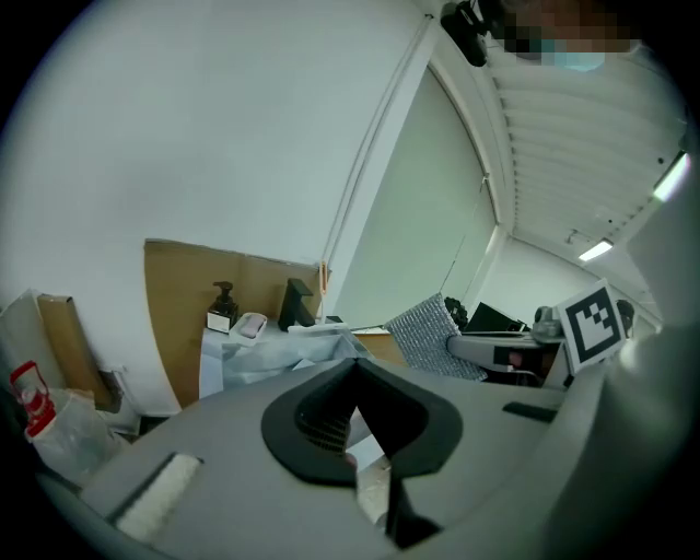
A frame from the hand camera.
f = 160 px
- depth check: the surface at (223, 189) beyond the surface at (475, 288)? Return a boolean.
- false
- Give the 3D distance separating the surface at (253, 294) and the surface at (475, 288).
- 428.2 cm
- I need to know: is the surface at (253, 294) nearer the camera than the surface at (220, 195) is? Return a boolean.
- false
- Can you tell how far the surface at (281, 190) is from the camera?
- 44.5 cm
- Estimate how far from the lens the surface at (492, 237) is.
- 310.3 cm
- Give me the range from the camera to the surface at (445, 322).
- 19.8 cm
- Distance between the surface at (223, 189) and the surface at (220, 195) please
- 1.7 cm
